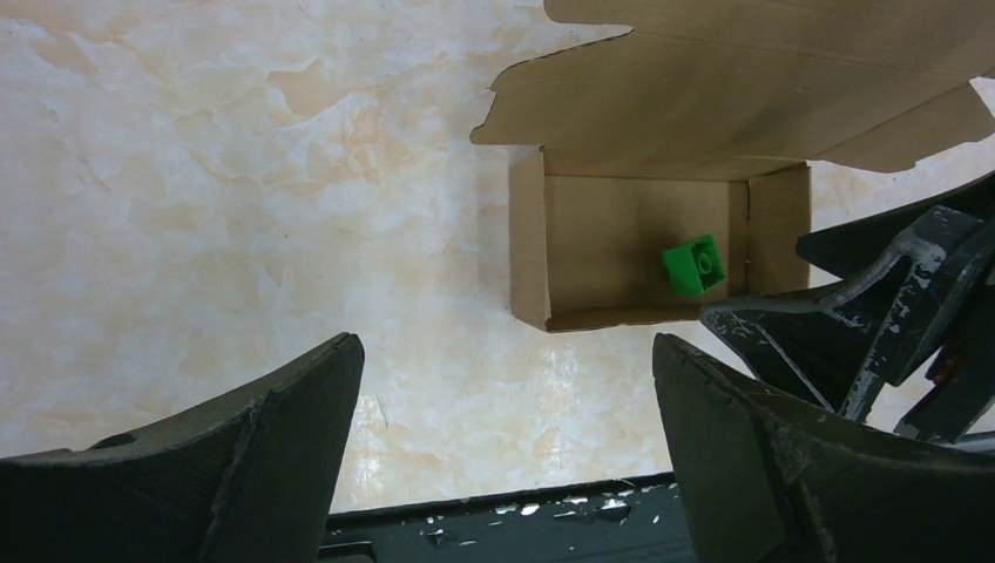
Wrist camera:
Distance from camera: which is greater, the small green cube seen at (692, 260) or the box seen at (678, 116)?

small green cube

